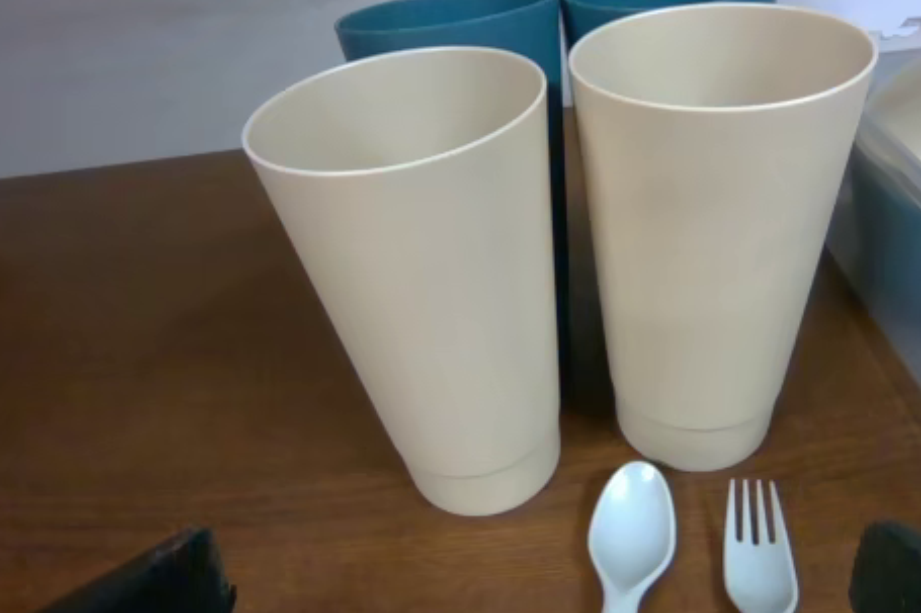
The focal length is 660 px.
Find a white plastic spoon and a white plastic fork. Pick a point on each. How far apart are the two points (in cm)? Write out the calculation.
White plastic spoon: at (632, 527), depth ≈ 25.8 cm
White plastic fork: at (758, 559), depth ≈ 24.5 cm
Offset in the image plane ≈ 4.6 cm
Depth offset = 25.8 - 24.5 = 1.3 cm
Straight-line distance = √(offset in the image plane² + depth offset²) = √(4.6² + 1.3²) = 4.8 cm
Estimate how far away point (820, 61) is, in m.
0.214
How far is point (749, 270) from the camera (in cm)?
20.6
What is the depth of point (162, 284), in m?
0.446
